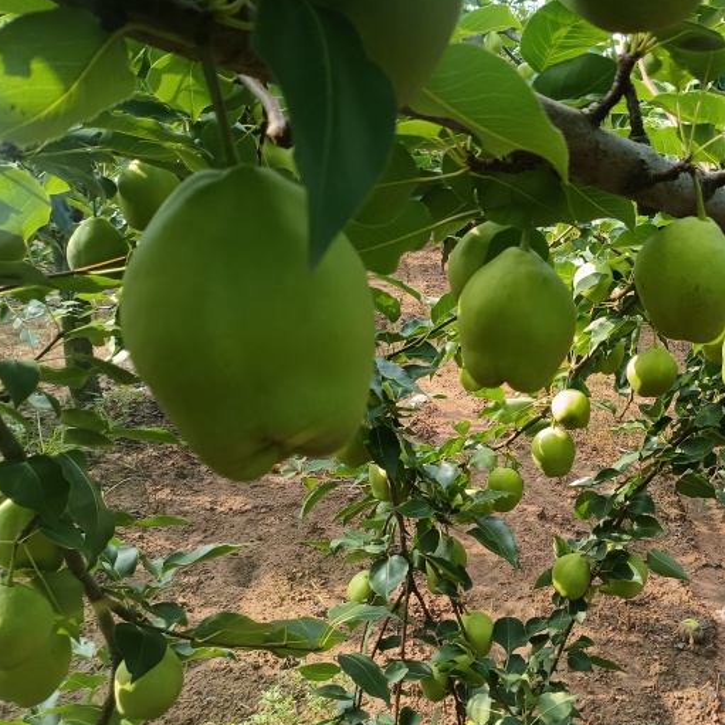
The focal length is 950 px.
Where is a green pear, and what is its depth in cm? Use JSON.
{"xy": [254, 328], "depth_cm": 29.4}
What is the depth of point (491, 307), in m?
0.565
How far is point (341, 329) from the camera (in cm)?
30.8
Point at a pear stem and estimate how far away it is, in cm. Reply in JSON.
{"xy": [219, 104], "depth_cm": 30.8}
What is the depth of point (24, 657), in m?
0.792
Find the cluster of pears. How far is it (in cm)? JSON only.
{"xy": [26, 613], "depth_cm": 78.0}
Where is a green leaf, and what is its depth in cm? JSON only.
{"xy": [325, 104], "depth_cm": 26.1}
